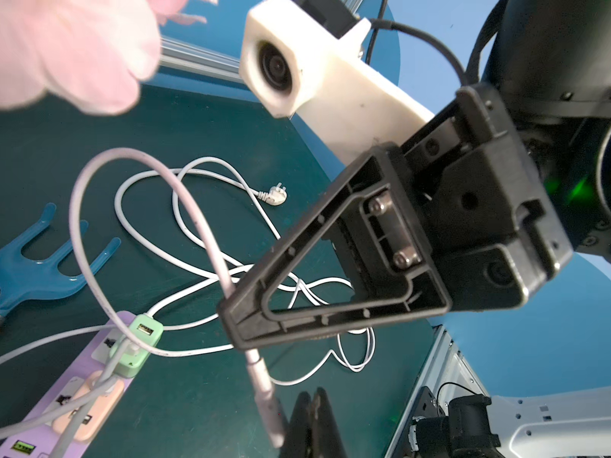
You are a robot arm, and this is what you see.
- Does moving the blue hand rake at (30, 269) to the image centre require decreasing its x-coordinate?
- no
- To hold on to the blue hand rake at (30, 269) with a single half-width crop, which side should I cut away, left or right?
- right
- To close the horizontal gap between the green adapter at (143, 334) and the gripper by moving only the gripper, should it be shifted left or right?
- left
